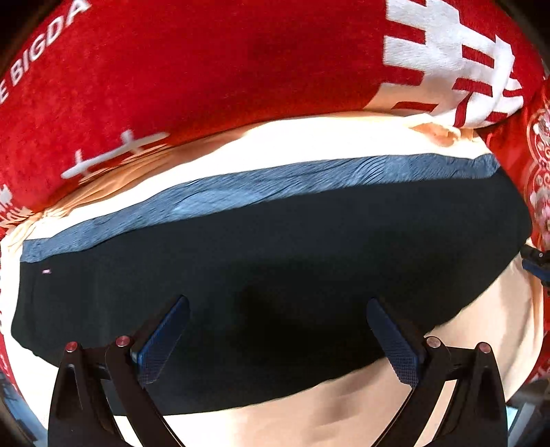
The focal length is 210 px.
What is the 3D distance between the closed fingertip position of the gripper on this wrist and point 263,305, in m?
0.03

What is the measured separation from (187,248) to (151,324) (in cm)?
9.6

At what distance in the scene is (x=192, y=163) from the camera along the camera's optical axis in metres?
0.23

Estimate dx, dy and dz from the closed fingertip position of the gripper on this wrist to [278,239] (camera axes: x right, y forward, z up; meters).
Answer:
(0.002, 0.035, 0.028)

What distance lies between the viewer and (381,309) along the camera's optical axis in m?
0.09

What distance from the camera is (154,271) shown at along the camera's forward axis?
16.5cm

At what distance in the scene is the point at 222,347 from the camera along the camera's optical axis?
134 mm

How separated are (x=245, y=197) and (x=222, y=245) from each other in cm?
4.8

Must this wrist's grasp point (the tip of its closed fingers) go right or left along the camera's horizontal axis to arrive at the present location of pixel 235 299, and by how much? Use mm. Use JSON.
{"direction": "left", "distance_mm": 29}

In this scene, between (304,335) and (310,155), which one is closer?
(304,335)

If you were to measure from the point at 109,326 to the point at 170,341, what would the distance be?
0.14 metres

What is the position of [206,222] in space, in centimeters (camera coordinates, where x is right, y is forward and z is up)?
(-6.0, 17.7, 0.7)

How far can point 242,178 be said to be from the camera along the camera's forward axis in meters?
0.19

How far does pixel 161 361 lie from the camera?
7.1 cm

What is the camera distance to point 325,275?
0.15 metres

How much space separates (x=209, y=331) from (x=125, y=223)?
6.04 inches

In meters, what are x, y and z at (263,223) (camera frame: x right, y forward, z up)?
(-0.011, 0.172, 0.006)

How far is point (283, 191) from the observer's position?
18.3cm

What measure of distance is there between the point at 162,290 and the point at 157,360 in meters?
0.10

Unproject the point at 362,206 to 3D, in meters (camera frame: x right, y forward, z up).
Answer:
(0.075, 0.174, 0.021)

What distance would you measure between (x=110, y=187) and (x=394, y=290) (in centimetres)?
36.1

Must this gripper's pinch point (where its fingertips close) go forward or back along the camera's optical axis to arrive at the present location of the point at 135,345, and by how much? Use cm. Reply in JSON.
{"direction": "back", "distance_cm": 6.8}

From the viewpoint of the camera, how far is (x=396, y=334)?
0.258 ft

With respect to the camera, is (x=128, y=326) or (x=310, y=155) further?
(x=310, y=155)
